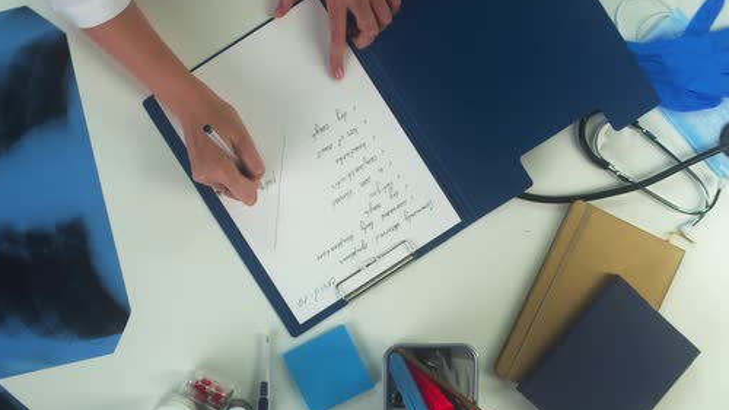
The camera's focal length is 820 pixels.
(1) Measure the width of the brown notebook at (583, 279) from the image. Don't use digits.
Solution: Five inches.
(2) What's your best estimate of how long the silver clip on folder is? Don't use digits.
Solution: Four inches.
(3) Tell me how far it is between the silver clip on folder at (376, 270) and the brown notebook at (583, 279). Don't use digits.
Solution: Nine inches.
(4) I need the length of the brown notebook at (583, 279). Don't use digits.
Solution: Eight inches.
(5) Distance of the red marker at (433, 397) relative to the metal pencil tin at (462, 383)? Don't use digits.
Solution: Two inches.
